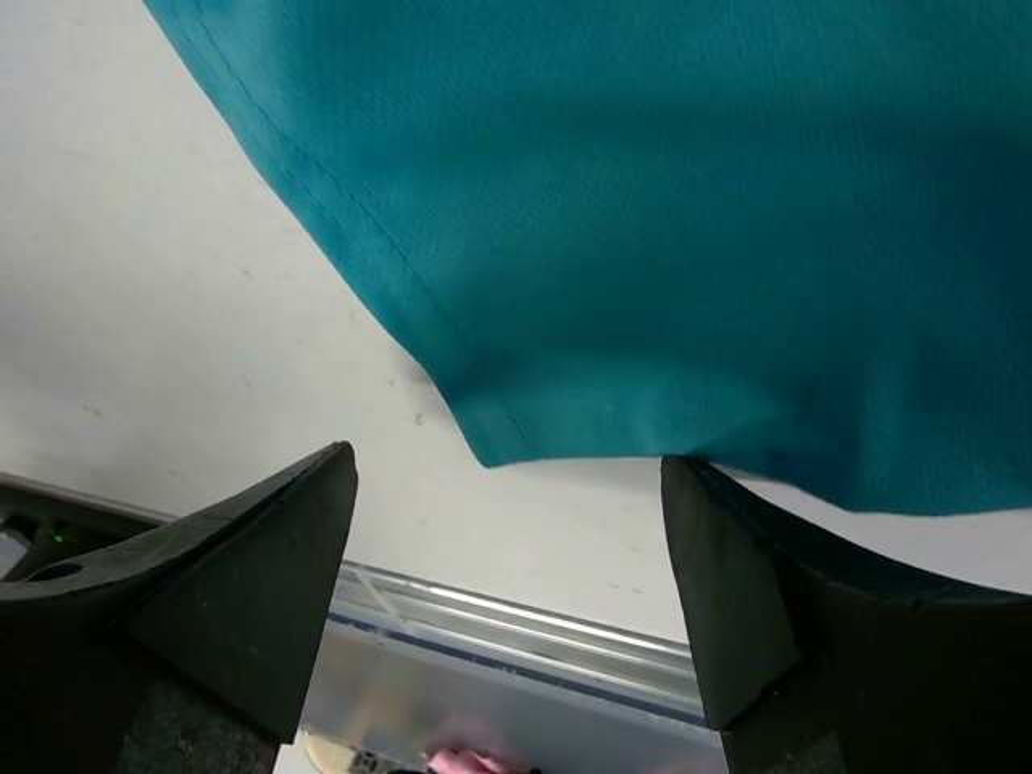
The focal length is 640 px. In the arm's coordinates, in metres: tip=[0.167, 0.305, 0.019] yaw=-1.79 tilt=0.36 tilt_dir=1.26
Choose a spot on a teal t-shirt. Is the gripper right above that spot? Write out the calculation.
Teal t-shirt: pixel (721, 229)
Where the gripper would land: (517, 438)
Gap right in the image: about 0.035 m
Gap up in the image: about 0.065 m
Image right, in the arm's axes = (cos(yaw), sin(yaw)) = (cos(-1.79), sin(-1.79)) = (-0.217, -0.976)
Image up, in the arm's axes = (-sin(yaw), cos(yaw)) = (0.976, -0.217)
Move = gap right * image right + gap up * image up = 0.035 * (-0.217, -0.976) + 0.065 * (0.976, -0.217) = (0.056, -0.048) m
New position = tip + move = (0.167, 0.305) + (0.056, -0.048) = (0.223, 0.257) m
Length of the move = sqrt(0.056^2 + (-0.048)^2) = 0.074 m
Lined up (within 0.02 m)? 0.074 >= 0.02, so no
